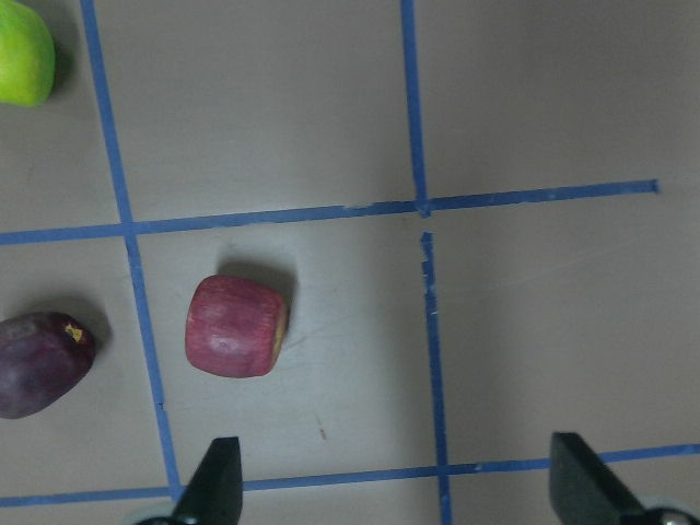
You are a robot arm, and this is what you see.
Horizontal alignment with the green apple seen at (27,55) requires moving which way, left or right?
left

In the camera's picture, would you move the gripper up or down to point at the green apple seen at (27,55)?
up

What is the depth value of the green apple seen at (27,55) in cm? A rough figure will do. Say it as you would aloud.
thirty-four centimetres

